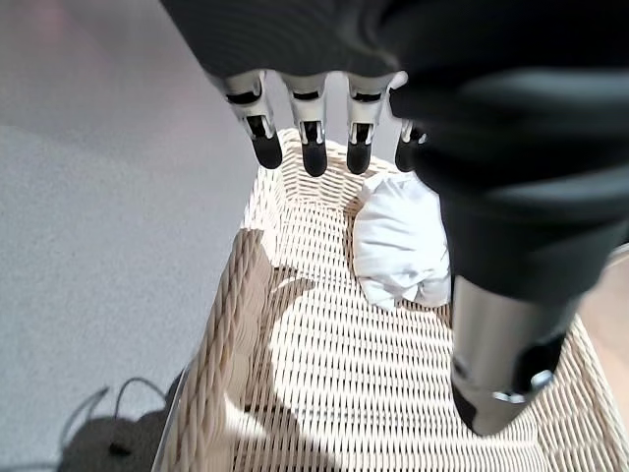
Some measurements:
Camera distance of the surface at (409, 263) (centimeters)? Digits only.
27.5
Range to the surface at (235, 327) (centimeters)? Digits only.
17.3
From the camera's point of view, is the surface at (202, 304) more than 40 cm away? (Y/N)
Y.
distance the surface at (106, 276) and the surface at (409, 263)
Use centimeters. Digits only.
51.9
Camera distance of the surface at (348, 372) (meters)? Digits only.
0.241
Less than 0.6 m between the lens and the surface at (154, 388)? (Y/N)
Y.
